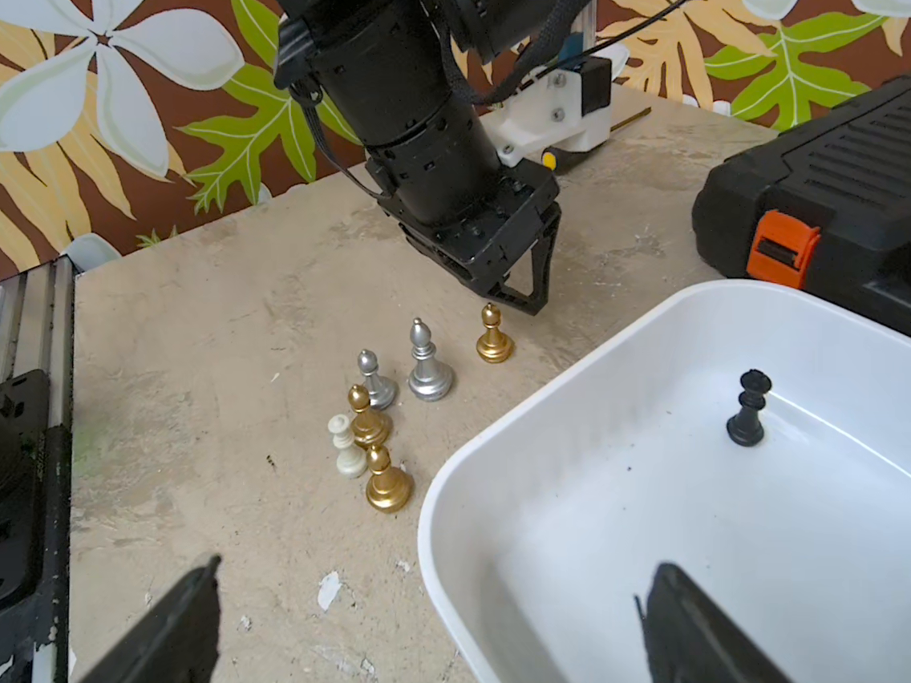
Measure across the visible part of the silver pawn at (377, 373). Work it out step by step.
Real size ≈ 4.1 cm
Edges: (370, 350), (388, 407)
Size in pixels = √((388 − 370)² + (407 − 350)²) = 60 px
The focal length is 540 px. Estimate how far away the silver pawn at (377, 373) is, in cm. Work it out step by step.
Depth = focal length × real size / size in pixels = 540 × 4.1 / 60 = 36.9 cm
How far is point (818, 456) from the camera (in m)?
0.286
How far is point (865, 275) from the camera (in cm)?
31.0
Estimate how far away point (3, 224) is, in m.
0.562
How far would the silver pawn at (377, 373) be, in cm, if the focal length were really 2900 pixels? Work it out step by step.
Depth = focal length × real size / size in pixels = 2900 × 4.1 / 60 = 198.2 cm
